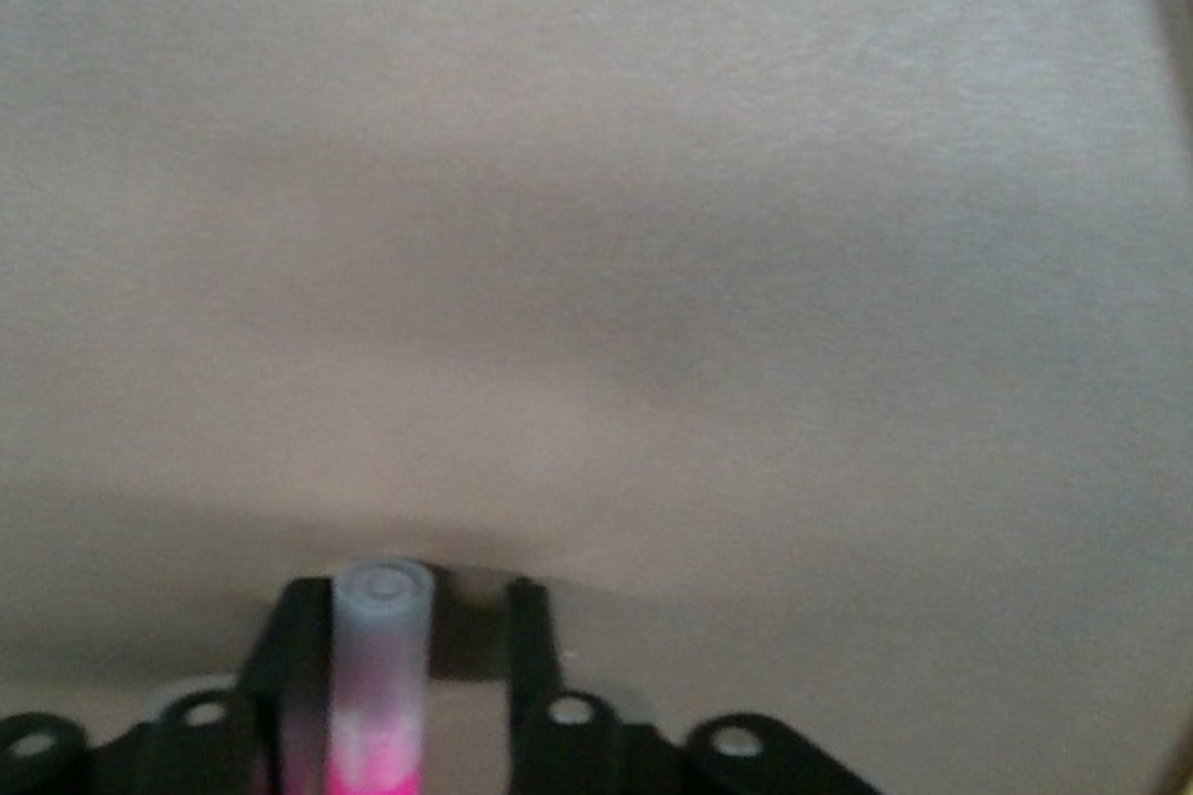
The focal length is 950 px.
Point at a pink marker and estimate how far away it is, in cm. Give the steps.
Pixel: (371, 752)
Edges: (329, 729), (424, 733)
Apparent span = √((424 - 329)² + (733 - 729)²) = 95 px
Physical span ≈ 1.5 cm
Depth = focal length × physical span / apparent span = 950 × 1.5 / 95 = 15.0 cm
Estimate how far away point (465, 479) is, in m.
0.15
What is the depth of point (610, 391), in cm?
14.6
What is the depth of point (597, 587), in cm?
15.7
